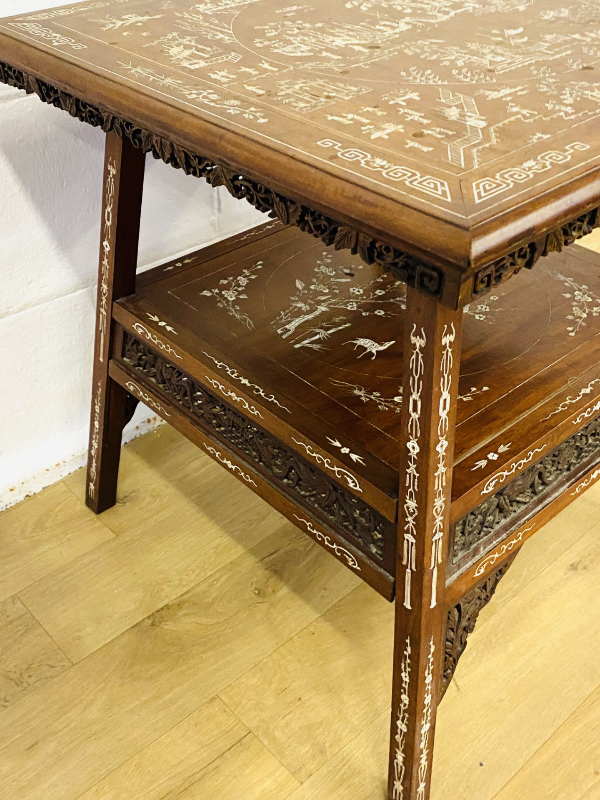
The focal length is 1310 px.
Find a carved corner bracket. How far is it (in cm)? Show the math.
Location: (467, 620)
Edge pixels: (440, 698), (515, 553)
Size in pixels = √((515 - 440)² + (698 - 553)²) = 163 px
Real size ≈ 19.6 cm
Depth = focal length × real size / size in pixels = 1310 × 19.6 / 163 = 157.5 cm
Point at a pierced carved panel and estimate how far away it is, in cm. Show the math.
Location: (262, 450)
Edge pixels: (123, 344), (382, 541)
Size in pixels = √((382 - 123)² + (541 - 344)²) = 325 px
Real size ≈ 41.3 cm
Depth = focal length × real size / size in pixels = 1310 × 41.3 / 325 = 166.5 cm
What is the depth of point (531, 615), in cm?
189.6
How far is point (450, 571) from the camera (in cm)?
151.7
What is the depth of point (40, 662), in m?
1.813
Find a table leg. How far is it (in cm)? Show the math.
Location: (111, 290)
Edge pixels: (98, 510), (124, 142)
Size in pixels = √((124 - 98)² + (510 - 142)²) = 369 px
Real size ≈ 51.1 cm
Depth = focal length × real size / size in pixels = 1310 × 51.1 / 369 = 181.4 cm
